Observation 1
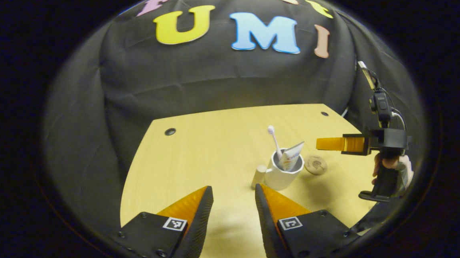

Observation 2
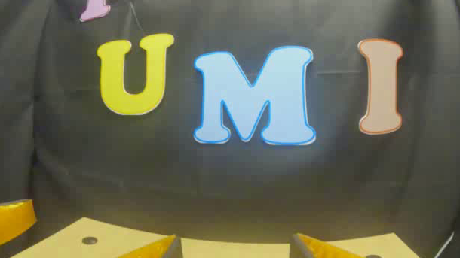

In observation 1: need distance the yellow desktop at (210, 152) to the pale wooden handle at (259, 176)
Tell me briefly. Roughly 9.6 inches in a straight line.
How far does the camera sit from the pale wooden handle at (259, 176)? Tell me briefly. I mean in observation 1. Close to 10.9 inches.
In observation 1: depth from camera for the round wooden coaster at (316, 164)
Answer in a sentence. I'd say 14.7 inches.
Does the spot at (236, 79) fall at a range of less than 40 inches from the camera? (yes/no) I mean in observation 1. Yes
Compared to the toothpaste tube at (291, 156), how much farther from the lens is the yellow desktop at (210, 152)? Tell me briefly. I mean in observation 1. Approximately 9.4 inches.
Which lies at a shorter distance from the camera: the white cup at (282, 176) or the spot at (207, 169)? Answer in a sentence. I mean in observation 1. The white cup at (282, 176) is in front.
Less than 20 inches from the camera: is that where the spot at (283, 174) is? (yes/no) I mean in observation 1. Yes
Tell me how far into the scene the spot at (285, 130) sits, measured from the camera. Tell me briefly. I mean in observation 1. Estimated at 22.2 inches.
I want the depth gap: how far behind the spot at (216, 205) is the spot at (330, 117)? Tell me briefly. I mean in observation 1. 14.5 inches farther.
